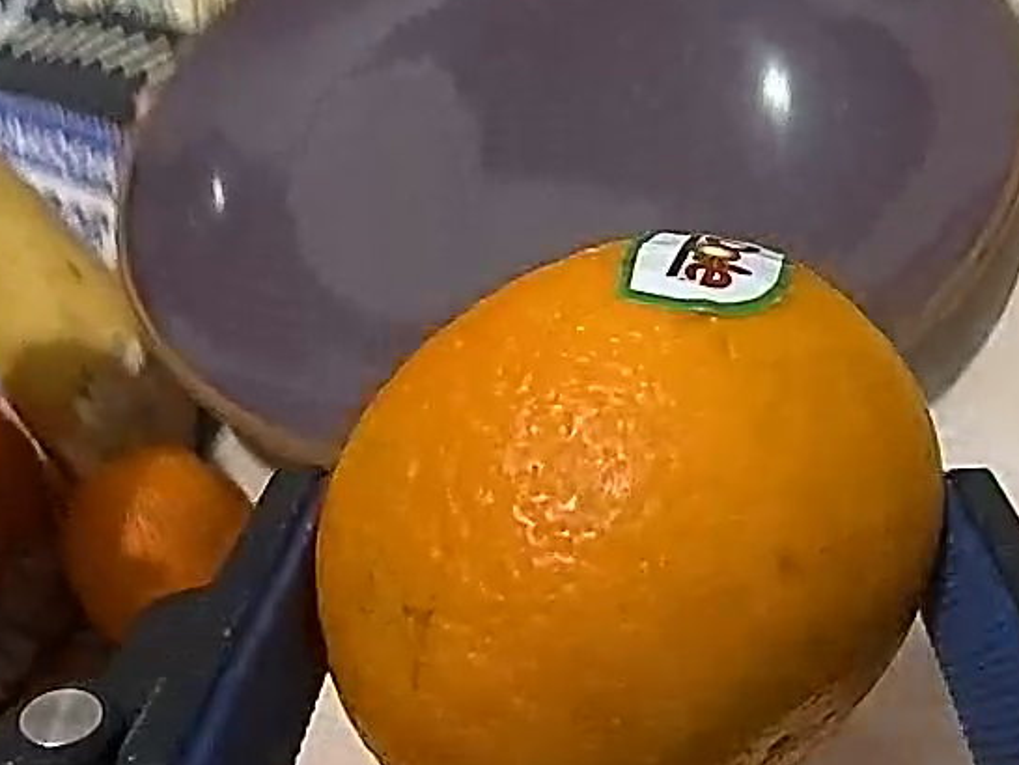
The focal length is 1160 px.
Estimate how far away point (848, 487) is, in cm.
8.4
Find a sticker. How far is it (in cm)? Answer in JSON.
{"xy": [674, 267], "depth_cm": 9.1}
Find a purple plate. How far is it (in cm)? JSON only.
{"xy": [570, 41], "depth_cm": 27.0}
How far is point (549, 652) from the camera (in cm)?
7.8
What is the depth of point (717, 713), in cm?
8.1
